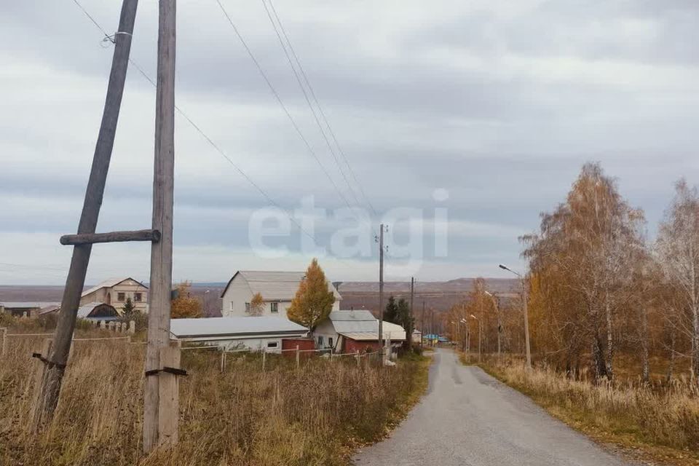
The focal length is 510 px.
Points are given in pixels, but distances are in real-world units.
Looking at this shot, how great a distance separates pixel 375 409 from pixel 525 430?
135 inches

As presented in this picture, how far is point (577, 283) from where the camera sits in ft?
94.3

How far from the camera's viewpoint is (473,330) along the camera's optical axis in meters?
75.5

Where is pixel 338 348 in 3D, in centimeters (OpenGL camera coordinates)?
(-103, -1129, -5003)

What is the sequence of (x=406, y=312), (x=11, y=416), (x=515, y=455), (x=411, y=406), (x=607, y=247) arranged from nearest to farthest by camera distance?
(x=11, y=416) < (x=515, y=455) < (x=411, y=406) < (x=607, y=247) < (x=406, y=312)

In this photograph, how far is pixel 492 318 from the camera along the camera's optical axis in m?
75.2

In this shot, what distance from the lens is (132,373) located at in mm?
9742

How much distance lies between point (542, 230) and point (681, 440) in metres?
28.2

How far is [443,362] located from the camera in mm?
52312

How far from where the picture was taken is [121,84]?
7.01 metres

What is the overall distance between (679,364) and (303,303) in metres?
33.0

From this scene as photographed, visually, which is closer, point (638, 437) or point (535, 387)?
point (638, 437)

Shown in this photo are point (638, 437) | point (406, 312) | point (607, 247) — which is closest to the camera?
point (638, 437)

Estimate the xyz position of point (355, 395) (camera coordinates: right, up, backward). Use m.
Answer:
(0.14, -3.59, -11.34)

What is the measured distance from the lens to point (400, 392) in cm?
1848

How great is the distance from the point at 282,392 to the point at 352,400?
1640mm

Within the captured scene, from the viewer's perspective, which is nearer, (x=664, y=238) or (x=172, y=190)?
(x=172, y=190)

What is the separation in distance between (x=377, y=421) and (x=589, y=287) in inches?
847

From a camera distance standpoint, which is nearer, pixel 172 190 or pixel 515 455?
pixel 172 190

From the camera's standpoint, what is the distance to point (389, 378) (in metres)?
18.6

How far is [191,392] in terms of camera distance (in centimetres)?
920

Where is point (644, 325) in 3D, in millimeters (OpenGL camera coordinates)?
(17929, -5651, -31141)

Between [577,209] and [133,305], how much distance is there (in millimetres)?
52380
